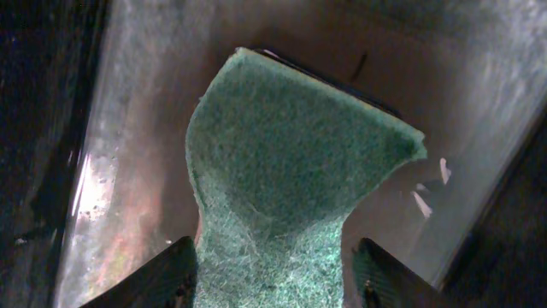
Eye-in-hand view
[request] In its own camera frame, must the tool tip rise or drop to point straight at the green sponge?
[reply] Up
[request] remaining end effector advance to the green sponge?
[reply] 1.5 centimeters
[request] How far apart sideways are the gripper tips and the green sponge, and in what direction?
[reply] Right: 0.7 centimeters
